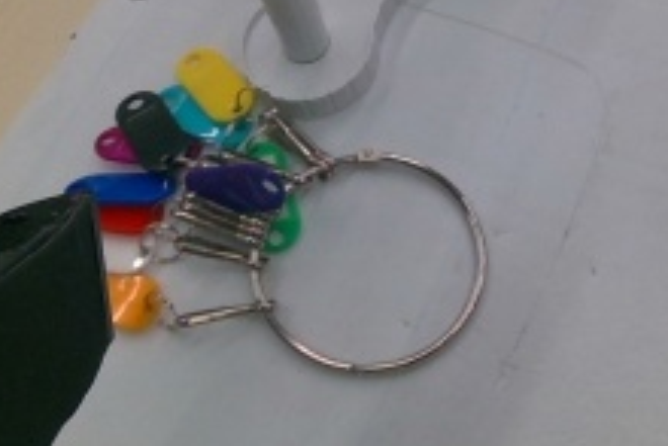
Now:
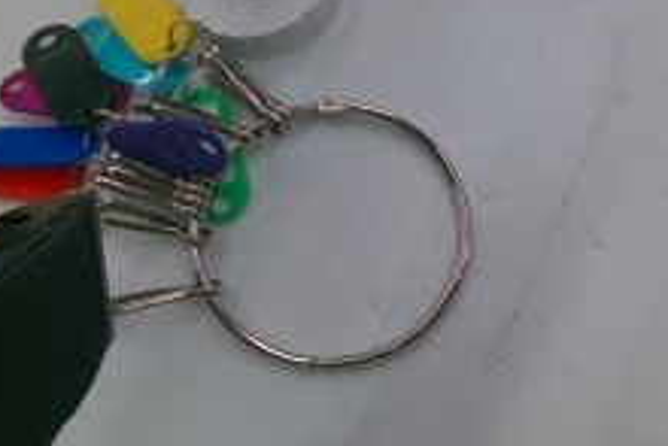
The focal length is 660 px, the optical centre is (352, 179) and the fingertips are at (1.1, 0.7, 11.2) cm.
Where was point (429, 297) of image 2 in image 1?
[451, 314]
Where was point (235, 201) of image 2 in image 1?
[288, 235]
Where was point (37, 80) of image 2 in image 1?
[127, 135]
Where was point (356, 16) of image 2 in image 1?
[389, 85]
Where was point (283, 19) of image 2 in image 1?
[330, 86]
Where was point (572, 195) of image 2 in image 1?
[571, 230]
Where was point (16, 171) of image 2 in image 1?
[107, 208]
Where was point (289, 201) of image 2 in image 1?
[334, 235]
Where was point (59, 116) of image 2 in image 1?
[145, 164]
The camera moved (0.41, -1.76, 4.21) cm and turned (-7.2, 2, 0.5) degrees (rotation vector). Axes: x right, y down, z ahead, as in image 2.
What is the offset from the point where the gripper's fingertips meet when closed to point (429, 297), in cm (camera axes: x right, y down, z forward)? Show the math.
In image 1: (451, 314)
Lens distortion: small
Corrected for the turn = (451, 314) rotated by (7.2, -2, -0.5) degrees = (427, 228)
Parallax in y = 228 - 297 = -69 px
Pixels from centre = 228 - 179 = 49 px
Depth = (focal length * move down - pixels from centre * move ahead) / parallax = (660 * (-1.76) - 49 * 4.21) / (-69) = (-1161.6 - 206.29) / (-69) = -1367.89 / (-69) = 19.8 cm
Right of the camera = (x - centre x) * depth / focal length = (429 - 352) * 19.8 / 660 = 2.3 cm
Down from the camera = (y - centre y) * depth / focal length = (297 - 179) * 19.8 / 660 = 3.5 cm
From the fingertips = (right, down, depth) - fingertips = (2.3, 3.5, 19.8) - (1.1, 0.7, 11.2) = (1.2, 2.8, 8.6) cm
If I closed now, would that point be between the fingertips? no
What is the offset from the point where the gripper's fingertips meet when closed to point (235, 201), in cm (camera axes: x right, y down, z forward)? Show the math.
In image 1: (288, 235)
Lens distortion: small
Corrected for the turn = (288, 235) rotated by (7.2, -2, -0.5) degrees = (265, 153)
Parallax in y = 153 - 201 = -48 px
Pixels from centre = 153 - 179 = -26 px
Depth = (focal length * move down - pixels from centre * move ahead) / parallax = (660 * (-1.76) - (-26) * 4.21) / (-48) = (-1161.6 - (-109.46)) / (-48) = -1052.14 / (-48) = 21.9 cm
Right of the camera = (x - centre x) * depth / focal length = (235 - 352) * 21.9 / 660 = -3.9 cm
Down from the camera = (y - centre y) * depth / focal length = (201 - 179) * 21.9 / 660 = 0.7 cm
From the fingertips = (right, down, depth) - fingertips = (-3.9, 0.7, 21.9) - (1.1, 0.7, 11.2) = (-5.0, 0.0, 10.7) cm
If I closed now, would that point be between the fingertips? no
